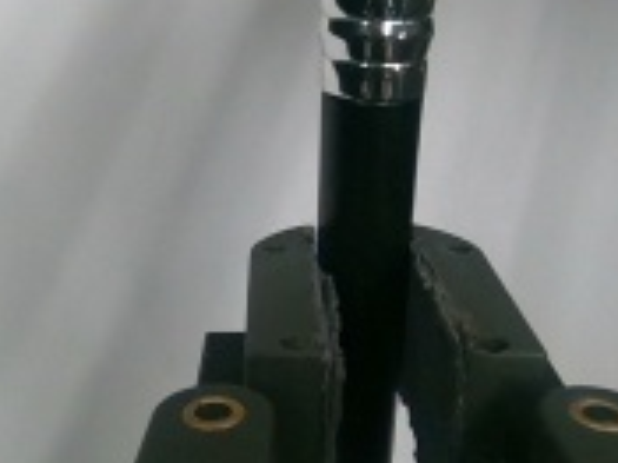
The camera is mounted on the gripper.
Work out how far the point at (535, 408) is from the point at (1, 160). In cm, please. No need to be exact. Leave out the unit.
18
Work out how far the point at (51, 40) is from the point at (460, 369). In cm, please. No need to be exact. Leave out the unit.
19
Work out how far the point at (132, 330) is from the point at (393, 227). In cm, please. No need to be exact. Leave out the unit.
12
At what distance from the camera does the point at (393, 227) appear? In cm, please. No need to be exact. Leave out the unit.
10
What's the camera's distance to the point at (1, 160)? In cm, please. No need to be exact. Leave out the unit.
21
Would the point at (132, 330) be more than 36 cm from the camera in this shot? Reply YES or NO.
NO
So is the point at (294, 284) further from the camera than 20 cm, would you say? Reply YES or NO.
NO
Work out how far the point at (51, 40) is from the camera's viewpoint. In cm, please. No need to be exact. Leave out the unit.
23
